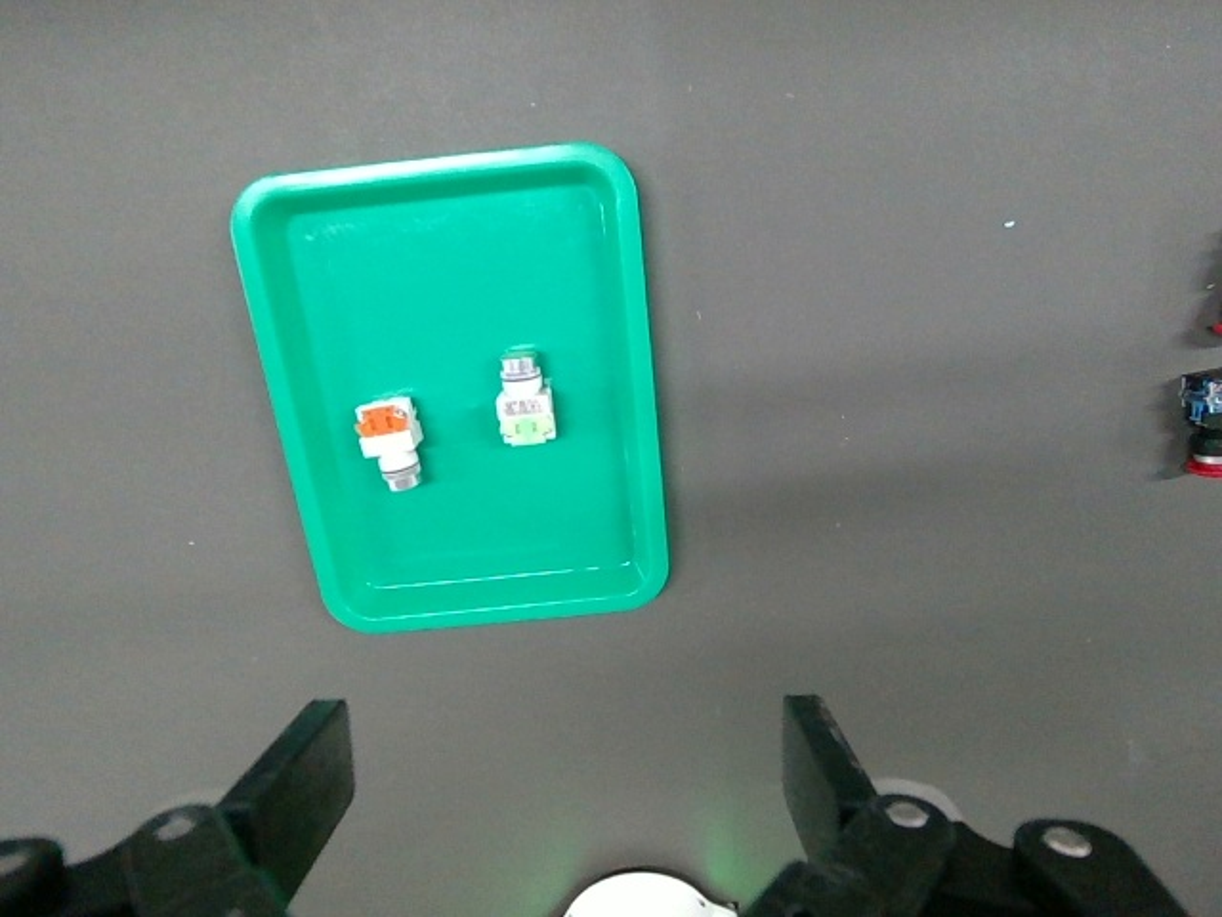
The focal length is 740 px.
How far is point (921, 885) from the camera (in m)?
0.091
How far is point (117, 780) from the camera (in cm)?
64.5
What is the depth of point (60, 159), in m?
0.484
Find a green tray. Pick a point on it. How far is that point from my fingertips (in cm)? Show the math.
Where the fingertips would meet: at (570, 746), depth ~ 16.4 cm
Green tray: at (392, 277), depth ~ 51.1 cm
Ahead = object depth - fingertip depth = 51.1 - 16.4 = 34.7 cm
Right of the fingertips ~ -14.5 cm
Down from the fingertips ~ -19.3 cm
Distance = sqrt(ahead**2 + right**2 + down**2) = sqrt(34.7**2 + (-14.5)**2 + (-19.3)**2) = 42.3 cm
